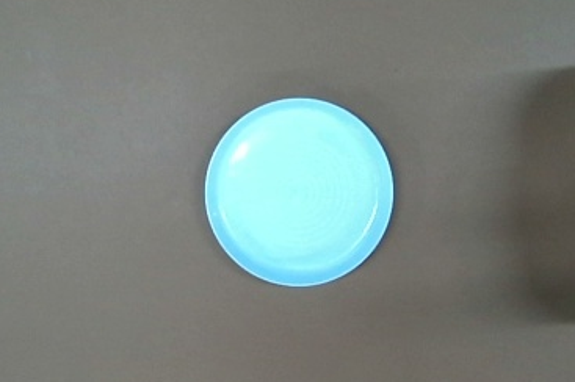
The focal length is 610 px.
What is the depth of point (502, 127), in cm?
60.0
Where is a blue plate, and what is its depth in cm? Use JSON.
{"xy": [298, 176], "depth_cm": 60.7}
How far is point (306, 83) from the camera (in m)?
0.603
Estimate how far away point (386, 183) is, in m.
0.599
